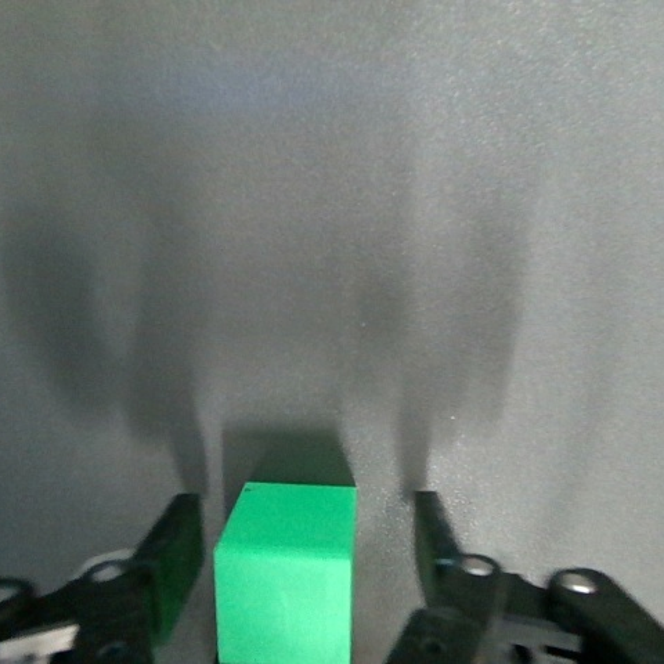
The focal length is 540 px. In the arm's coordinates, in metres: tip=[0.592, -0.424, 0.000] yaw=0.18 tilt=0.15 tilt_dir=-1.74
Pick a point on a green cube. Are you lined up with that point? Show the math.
Green cube: pixel (287, 570)
Spot straight below the gripper: (308, 540)
Gap right in the image ≈ -0.001 m
Gap up in the image ≈ 0.018 m, after correcting for the viewing angle (in raw pixels, the point is below the landing spot)
Image right, in the arm's axes = (cos(yaw), sin(yaw)) = (cos(0.18), sin(0.18)) = (0.984, 0.179)
Image up, in the arm's axes = (-sin(yaw), cos(yaw)) = (-0.179, 0.984)
Move = gap right × image right + gap up × image up = -0.001 × (0.984, 0.179) + 0.018 × (-0.179, 0.984) = (-0.004, 0.018) m
Target = tip + move = (0.592, -0.424) + (-0.004, 0.018) = (0.588, -0.406) m
Length of the move = √((-0.004)² + 0.018²) = 0.018 m
Lined up (within 0.02 m)? 0.018 < 0.02, so yes
